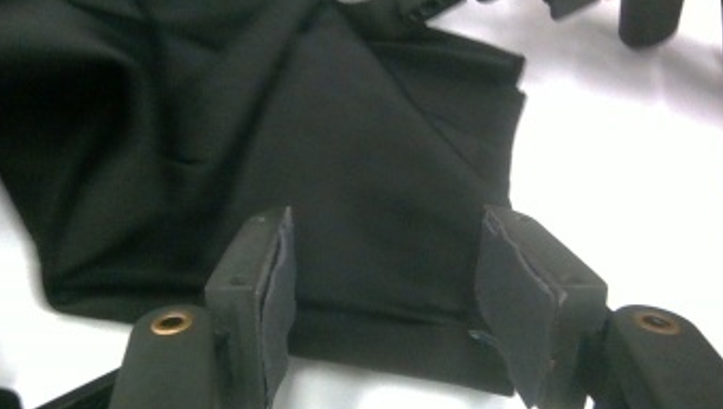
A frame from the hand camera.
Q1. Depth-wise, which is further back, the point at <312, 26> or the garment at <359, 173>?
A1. The point at <312, 26>, I'd say.

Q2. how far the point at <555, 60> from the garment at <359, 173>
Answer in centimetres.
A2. roughly 12.4 cm

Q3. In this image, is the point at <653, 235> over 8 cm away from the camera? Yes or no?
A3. Yes

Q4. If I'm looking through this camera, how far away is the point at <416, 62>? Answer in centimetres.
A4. 17.3 cm, roughly.

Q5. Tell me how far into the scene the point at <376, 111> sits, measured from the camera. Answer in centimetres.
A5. It's roughly 14.6 cm from the lens.

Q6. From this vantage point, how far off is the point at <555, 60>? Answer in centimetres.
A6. The point at <555, 60> sits about 20.5 cm away.

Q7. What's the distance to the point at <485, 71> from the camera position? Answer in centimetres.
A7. 17.8 cm or so.

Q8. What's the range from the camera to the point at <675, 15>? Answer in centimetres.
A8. Close to 20.1 cm.

